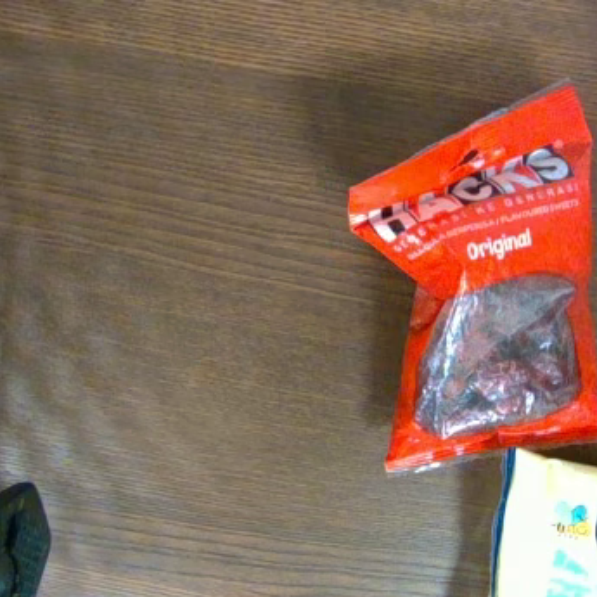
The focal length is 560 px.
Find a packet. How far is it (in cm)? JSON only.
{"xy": [473, 215], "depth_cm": 22.3}
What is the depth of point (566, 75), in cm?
26.4
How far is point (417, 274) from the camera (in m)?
0.239
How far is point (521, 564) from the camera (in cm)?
26.2
